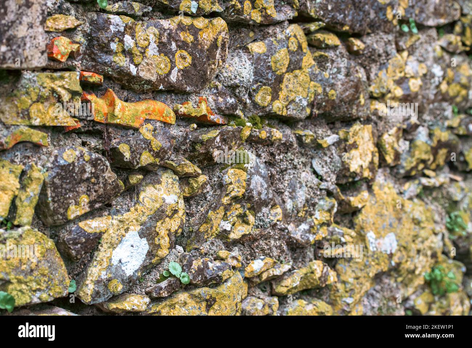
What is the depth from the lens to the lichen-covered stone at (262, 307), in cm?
297.1
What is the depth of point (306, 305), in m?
3.266
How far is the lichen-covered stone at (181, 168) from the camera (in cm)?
255.1
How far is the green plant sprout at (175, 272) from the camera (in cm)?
252.9
